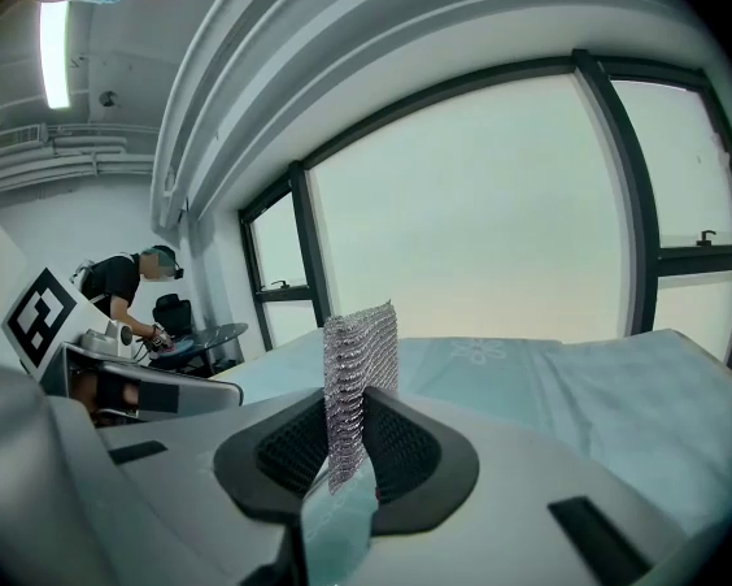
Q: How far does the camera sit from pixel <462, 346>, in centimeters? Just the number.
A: 53.9
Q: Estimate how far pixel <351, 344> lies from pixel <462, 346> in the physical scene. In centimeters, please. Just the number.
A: 55.3
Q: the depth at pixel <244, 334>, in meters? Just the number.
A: 1.699
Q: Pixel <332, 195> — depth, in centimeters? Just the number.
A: 113.4
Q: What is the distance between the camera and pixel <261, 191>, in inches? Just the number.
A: 56.6
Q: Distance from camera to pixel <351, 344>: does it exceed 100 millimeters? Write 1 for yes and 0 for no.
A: 0
